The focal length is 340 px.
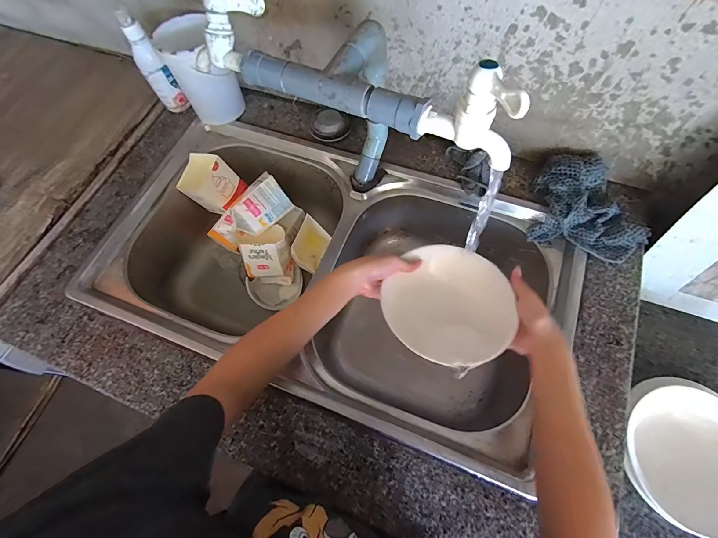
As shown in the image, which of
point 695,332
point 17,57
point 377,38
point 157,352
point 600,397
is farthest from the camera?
point 17,57

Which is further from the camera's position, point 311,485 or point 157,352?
point 157,352

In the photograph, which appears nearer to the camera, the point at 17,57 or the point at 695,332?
the point at 695,332

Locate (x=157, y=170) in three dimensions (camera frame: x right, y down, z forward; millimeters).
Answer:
(-367, -181, 613)

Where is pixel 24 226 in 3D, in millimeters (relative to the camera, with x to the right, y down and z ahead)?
(-574, -74, 578)

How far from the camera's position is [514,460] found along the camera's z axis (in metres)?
0.417

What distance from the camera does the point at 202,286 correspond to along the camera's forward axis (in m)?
0.707

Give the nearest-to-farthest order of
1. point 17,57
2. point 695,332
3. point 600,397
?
point 600,397 < point 695,332 < point 17,57

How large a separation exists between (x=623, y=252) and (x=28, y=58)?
1256 mm

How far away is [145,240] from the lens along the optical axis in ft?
1.960

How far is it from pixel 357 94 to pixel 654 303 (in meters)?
0.617

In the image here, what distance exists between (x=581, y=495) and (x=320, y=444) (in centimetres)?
28.1

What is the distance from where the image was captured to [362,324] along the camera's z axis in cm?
65.2

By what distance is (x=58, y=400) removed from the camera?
131.4cm

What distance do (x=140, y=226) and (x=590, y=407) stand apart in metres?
0.745

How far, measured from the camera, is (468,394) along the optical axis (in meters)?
0.590

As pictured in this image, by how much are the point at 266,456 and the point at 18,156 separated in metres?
0.753

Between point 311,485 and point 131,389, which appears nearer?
point 311,485

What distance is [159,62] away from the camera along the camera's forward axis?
596 mm

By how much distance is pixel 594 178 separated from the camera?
519mm

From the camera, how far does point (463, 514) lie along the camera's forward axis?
0.396 metres

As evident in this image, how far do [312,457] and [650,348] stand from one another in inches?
22.25

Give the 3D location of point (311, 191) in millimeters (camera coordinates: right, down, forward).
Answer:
(-94, -155, 670)
